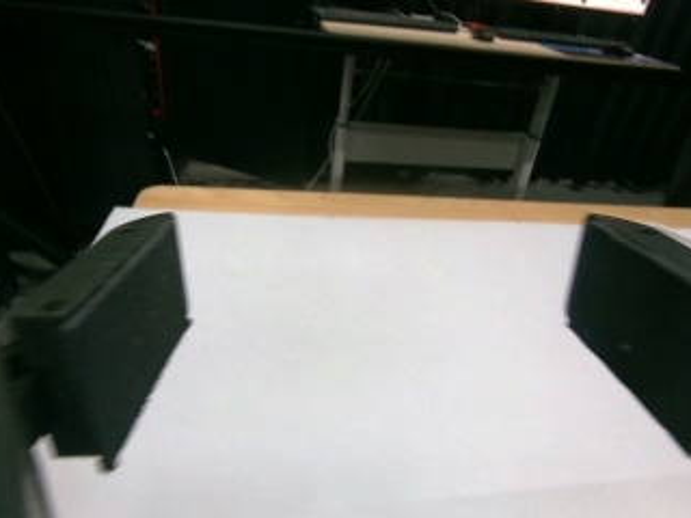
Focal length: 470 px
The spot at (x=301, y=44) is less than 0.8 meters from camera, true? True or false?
false

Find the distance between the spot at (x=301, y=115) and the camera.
Around 2.06 meters.

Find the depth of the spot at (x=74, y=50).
That's 1.24 meters.

